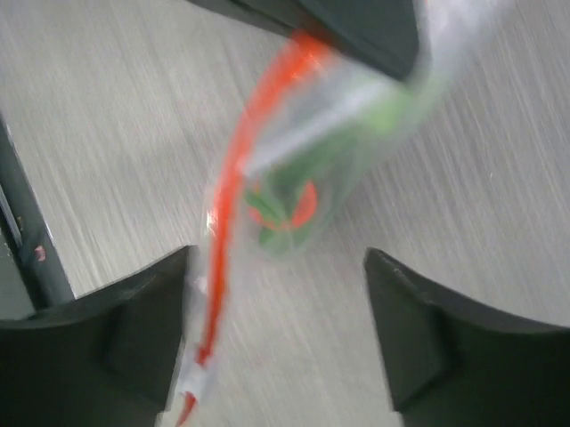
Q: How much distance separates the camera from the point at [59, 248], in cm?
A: Looks like 34.4 cm.
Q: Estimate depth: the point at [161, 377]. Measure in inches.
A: 4.2 in or so.
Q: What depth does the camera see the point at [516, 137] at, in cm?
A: 34.7 cm, roughly.
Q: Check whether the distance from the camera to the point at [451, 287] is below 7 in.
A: no
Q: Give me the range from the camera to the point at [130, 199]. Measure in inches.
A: I'd estimate 13.5 in.
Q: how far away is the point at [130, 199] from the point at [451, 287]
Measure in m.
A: Straight line: 0.334 m.
